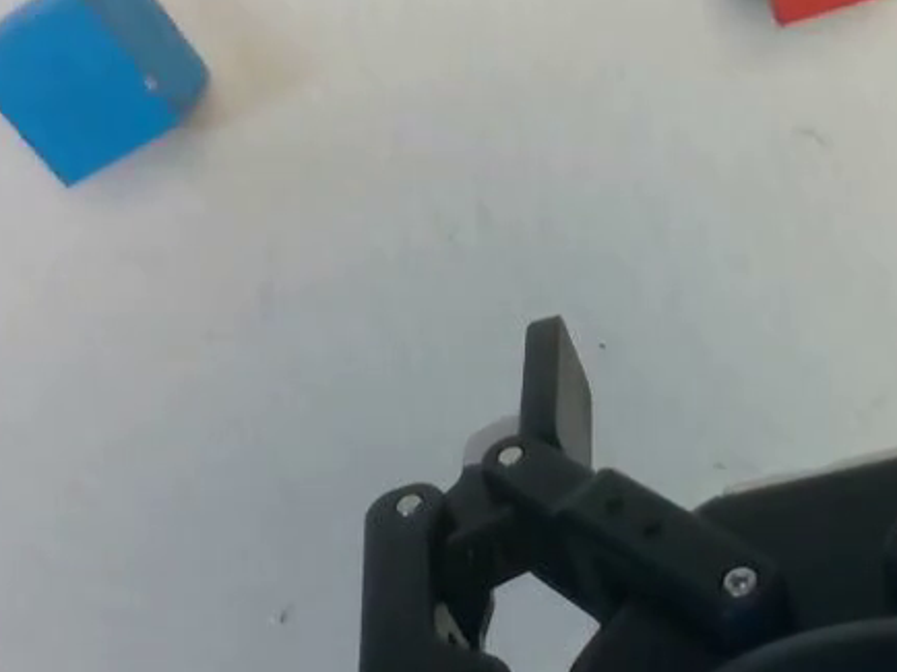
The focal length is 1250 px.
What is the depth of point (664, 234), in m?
0.507
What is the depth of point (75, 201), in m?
0.485
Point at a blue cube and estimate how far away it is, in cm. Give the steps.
Pixel: (89, 63)
Edge pixels: (17, 128), (166, 14)
Size in the image = sqrt((166 - 17)^2 + (128 - 14)^2) = 188 px
Real size: about 6.5 cm
Depth = focal length * real size / size in the image = 1250 * 6.5 / 188 = 43.2 cm
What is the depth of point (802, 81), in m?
0.472
